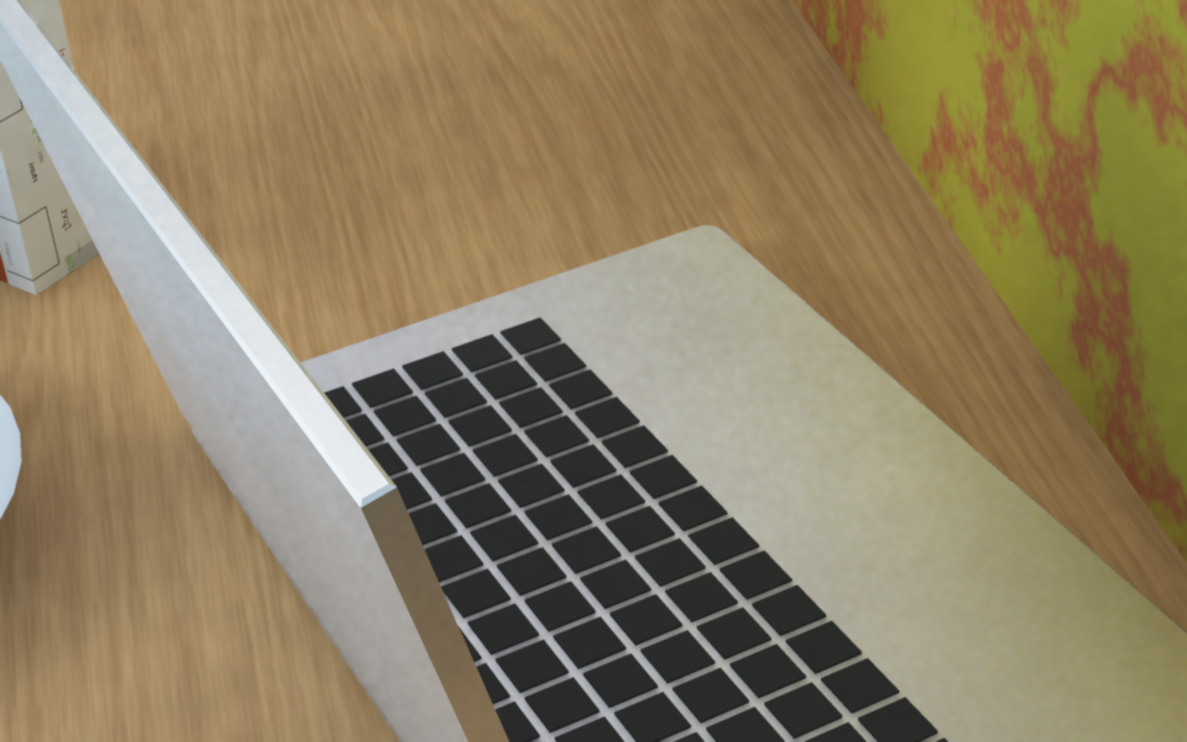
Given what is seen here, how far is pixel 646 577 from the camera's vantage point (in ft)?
2.30

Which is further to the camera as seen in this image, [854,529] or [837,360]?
[837,360]

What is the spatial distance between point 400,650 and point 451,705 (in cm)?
4.2

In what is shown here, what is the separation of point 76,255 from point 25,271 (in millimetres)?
23

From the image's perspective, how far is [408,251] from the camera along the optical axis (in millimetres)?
885

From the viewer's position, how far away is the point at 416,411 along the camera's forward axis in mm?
777

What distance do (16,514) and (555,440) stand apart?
0.595ft

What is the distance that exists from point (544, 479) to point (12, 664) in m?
0.17

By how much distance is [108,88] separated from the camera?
1.01 meters

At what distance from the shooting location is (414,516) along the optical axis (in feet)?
2.40

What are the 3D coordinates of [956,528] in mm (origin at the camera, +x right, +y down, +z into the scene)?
(112, 48, 711)

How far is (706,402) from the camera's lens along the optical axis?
773 mm

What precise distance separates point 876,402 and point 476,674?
0.32m

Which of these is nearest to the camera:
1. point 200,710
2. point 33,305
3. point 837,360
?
point 200,710

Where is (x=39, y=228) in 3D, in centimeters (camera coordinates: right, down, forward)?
(-20.8, -5.3, 86.6)

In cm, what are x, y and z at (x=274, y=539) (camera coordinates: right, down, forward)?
(-9.7, 5.1, 70.1)

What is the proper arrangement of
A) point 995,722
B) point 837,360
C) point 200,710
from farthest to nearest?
point 837,360
point 200,710
point 995,722

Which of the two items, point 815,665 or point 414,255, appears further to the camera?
point 414,255

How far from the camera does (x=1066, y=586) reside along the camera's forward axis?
2.250ft

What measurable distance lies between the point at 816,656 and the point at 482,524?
0.12m

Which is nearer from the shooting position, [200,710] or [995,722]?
[995,722]

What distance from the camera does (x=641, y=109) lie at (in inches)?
37.94

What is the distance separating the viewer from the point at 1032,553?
27.52 inches
